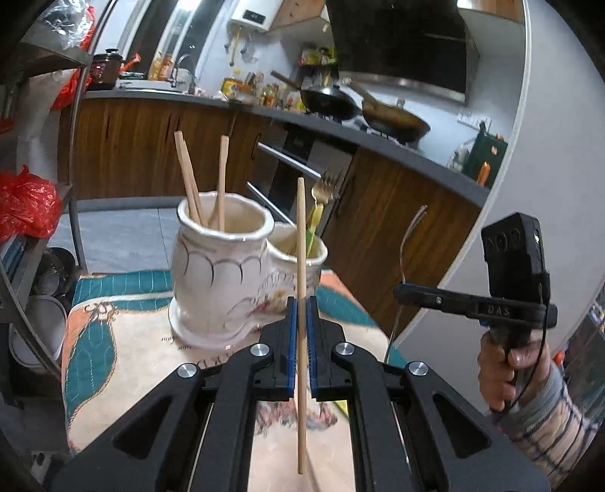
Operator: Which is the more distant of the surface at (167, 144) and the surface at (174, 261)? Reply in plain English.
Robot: In terms of distance to the camera, between the surface at (167, 144) and the surface at (174, 261) the larger belongs to the surface at (167, 144).
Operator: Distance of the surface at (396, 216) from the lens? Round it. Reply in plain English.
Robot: The depth of the surface at (396, 216) is 58 centimeters.
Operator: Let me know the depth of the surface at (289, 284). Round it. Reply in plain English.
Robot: From the lens, the surface at (289, 284) is about 24 centimeters away.
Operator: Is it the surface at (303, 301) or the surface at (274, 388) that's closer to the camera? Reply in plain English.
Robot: Comparing how far the surface at (303, 301) and the surface at (274, 388) are from the camera, the nearer is the surface at (274, 388).
